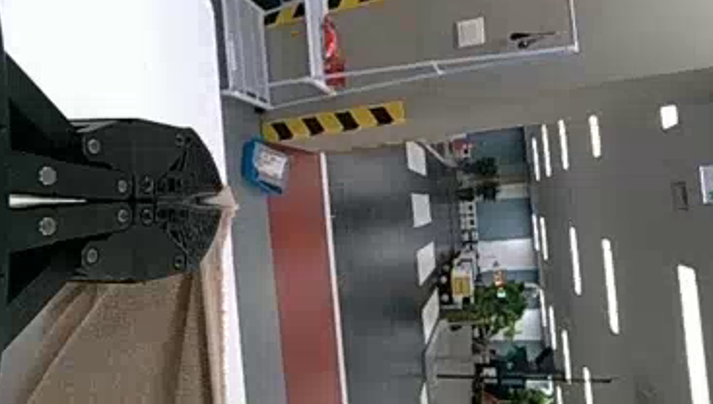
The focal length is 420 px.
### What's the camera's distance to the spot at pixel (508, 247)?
Approx. 12.91 meters

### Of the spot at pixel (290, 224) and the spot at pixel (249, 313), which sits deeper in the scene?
The spot at pixel (290, 224)

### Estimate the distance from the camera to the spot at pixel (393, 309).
Approx. 4.96 meters

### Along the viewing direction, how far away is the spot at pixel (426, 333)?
Approx. 6.82 meters

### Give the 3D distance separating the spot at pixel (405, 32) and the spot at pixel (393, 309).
Approx. 3.57 meters

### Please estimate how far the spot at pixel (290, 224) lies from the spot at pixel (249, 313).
Approx. 0.69 meters

